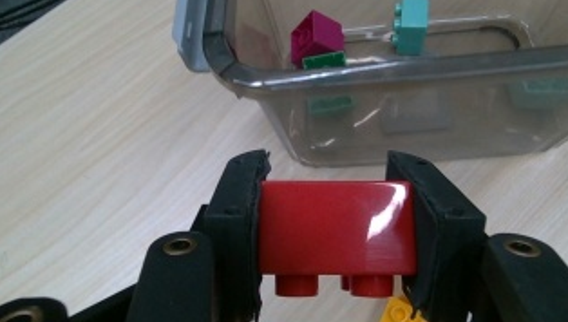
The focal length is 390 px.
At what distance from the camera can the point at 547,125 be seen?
0.218 metres

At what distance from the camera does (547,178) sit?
258 millimetres

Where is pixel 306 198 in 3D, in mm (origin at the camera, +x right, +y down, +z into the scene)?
(5, 8, 88)

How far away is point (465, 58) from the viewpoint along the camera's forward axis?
0.156 m

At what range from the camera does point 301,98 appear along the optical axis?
0.171m

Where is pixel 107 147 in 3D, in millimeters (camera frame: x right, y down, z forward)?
(-145, -11, 326)

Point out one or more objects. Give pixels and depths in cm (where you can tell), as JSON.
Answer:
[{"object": "clear plastic bin", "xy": [453, 93]}, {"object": "glossy red studded brick", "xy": [335, 230], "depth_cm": 8.6}, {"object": "pale wood-grain table", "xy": [46, 174], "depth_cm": 32.5}]

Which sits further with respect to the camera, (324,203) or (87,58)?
(87,58)

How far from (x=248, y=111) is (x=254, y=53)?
8.8cm

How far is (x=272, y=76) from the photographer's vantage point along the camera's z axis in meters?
0.168

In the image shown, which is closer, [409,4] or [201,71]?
[201,71]

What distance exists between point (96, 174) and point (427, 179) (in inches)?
11.51

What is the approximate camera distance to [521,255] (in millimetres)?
66

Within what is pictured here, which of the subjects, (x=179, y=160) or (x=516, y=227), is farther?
(x=179, y=160)

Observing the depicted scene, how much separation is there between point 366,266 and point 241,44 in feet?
0.517

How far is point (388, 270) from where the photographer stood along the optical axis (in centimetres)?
8.3

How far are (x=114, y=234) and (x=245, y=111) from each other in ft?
0.446

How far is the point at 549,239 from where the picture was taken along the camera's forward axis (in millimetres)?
241
